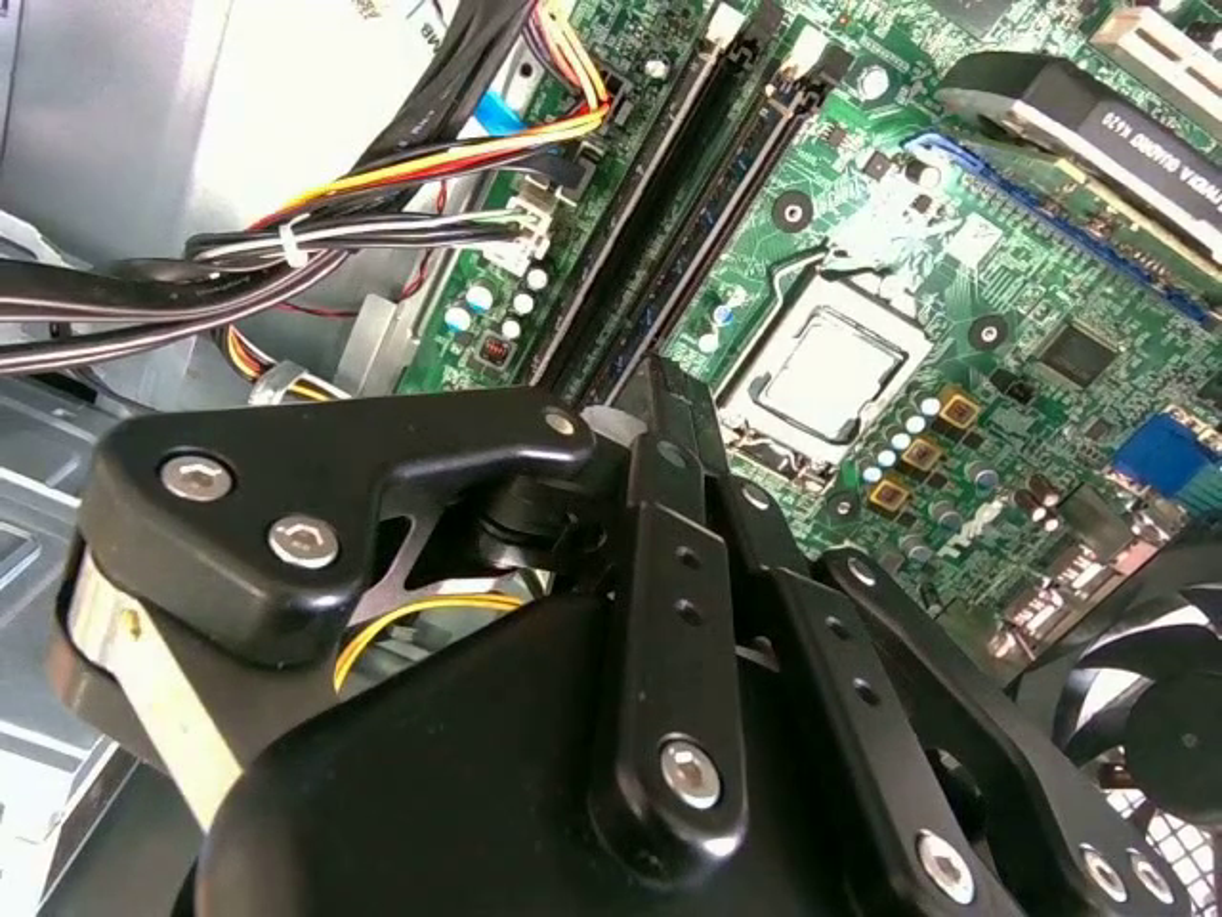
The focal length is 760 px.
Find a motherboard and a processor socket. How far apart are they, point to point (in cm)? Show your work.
Motherboard: pixel (919, 228), depth ≈ 22.1 cm
Processor socket: pixel (837, 354), depth ≈ 23.5 cm
Offset across the image ≈ 4.1 cm
Depth offset = 23.5 − 22.1 = 1.4 cm
Total distance = √(offset across the image² + depth offset²) = √(4.1² + 1.4²) = 4.3 cm
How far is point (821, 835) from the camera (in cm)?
7.3
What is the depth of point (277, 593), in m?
0.07
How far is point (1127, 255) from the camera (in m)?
0.19
